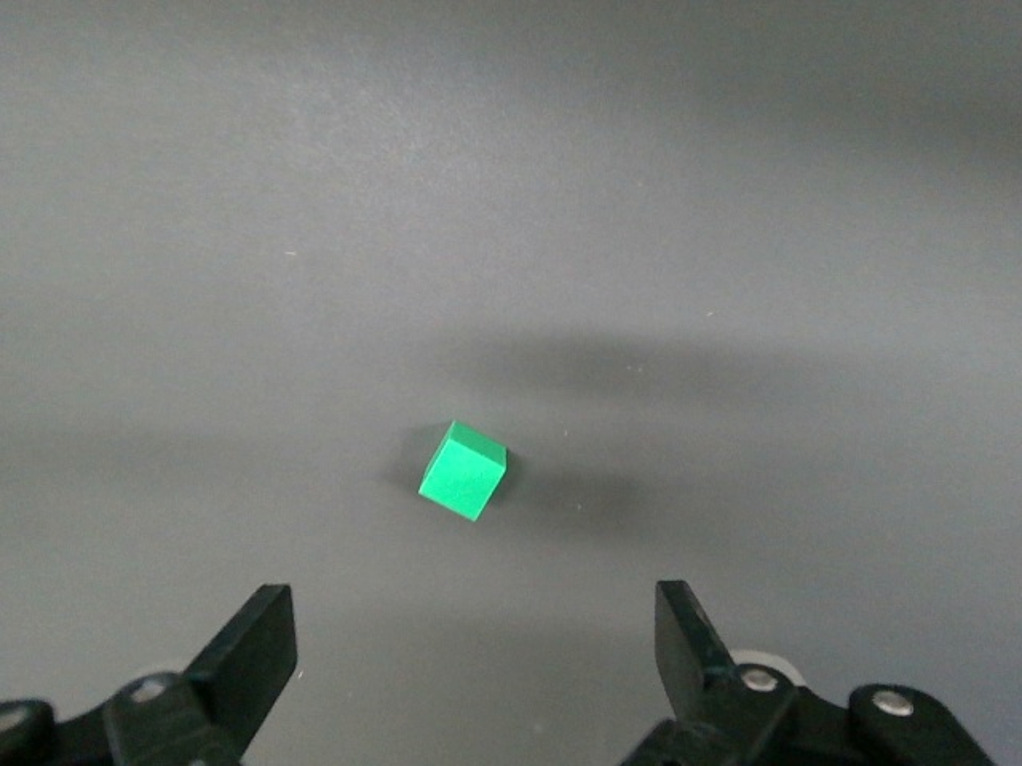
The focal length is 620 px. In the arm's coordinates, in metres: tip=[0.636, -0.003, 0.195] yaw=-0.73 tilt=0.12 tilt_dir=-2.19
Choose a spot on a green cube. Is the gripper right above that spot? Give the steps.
Green cube: at (462, 473)
Spot straight below the gripper: (493, 428)
Gap right in the picture ≈ -0.016 m
Gap up in the picture ≈ -0.014 m
Picture right, in the arm's axes = (cos(yaw), sin(yaw)) = (cos(-0.73), sin(-0.73)) = (0.745, -0.667)
Picture up, in the arm's axes = (-sin(yaw), cos(yaw)) = (0.667, 0.745)
Move = gap right × picture right + gap up × picture up = -0.016 × (0.745, -0.667) + (-0.014) × (0.667, 0.745) = (-0.021, 0.000) m
New position = tip + move = (0.636, -0.003) + (-0.021, 0.000) = (0.615, -0.003) m
Distance to move = √((-0.021)² + 0.000²) = 0.021 m
Lined up (within 0.02 m)? 0.021 ≥ 0.02, so no
